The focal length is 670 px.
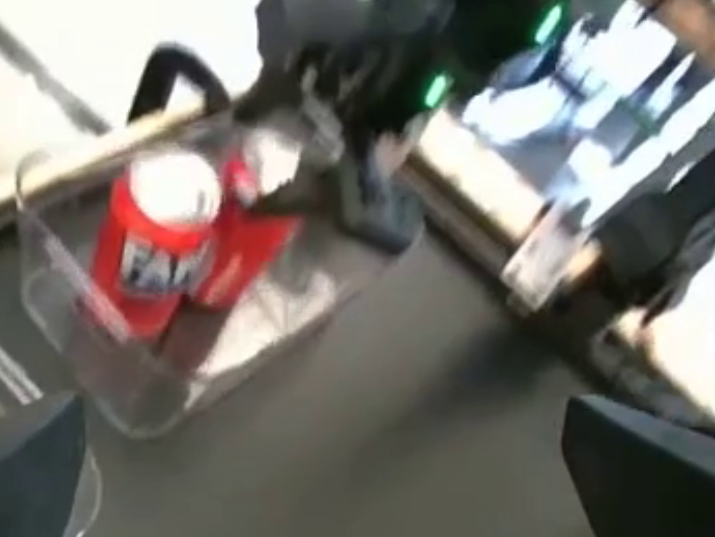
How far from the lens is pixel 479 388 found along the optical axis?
0.600 metres

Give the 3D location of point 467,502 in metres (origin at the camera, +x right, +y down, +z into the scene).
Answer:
(0.082, 0.179, 0.518)

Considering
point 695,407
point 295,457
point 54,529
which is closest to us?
point 54,529

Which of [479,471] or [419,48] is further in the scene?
[479,471]

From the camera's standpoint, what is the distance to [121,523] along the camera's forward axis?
1.235ft

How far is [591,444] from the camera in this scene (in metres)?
0.103

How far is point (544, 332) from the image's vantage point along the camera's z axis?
687 mm

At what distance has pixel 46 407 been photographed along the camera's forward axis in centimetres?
8.9

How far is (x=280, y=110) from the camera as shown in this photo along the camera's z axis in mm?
426

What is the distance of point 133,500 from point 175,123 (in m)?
0.335

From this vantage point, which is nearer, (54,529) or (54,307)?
(54,529)

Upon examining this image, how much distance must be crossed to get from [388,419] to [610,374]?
26.6 cm

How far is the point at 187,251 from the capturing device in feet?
1.255

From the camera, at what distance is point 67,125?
5.333ft

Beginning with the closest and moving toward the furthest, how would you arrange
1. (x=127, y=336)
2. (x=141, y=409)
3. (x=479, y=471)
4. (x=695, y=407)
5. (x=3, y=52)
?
(x=127, y=336) < (x=141, y=409) < (x=479, y=471) < (x=695, y=407) < (x=3, y=52)

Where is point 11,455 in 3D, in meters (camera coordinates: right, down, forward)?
(-0.042, 0.022, 0.074)

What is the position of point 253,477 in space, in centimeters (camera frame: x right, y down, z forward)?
(-7.0, 14.1, 43.9)

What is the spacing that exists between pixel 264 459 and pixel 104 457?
110mm

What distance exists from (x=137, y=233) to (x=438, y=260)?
1.221 feet

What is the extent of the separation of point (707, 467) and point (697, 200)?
54.7 centimetres

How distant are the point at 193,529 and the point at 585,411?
35.2cm

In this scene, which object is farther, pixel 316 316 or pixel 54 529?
pixel 316 316

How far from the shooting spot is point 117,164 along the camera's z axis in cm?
52.7
